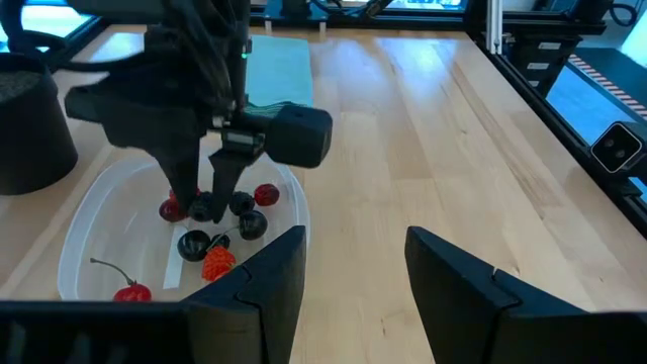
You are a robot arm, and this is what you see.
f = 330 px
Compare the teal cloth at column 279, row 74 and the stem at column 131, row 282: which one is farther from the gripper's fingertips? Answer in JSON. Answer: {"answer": "teal cloth"}
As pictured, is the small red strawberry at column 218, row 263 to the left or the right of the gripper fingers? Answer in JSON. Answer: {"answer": "left"}
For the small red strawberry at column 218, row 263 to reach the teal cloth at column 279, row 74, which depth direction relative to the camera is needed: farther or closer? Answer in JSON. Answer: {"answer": "farther"}
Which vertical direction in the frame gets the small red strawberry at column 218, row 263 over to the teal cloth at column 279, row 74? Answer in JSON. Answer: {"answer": "up"}
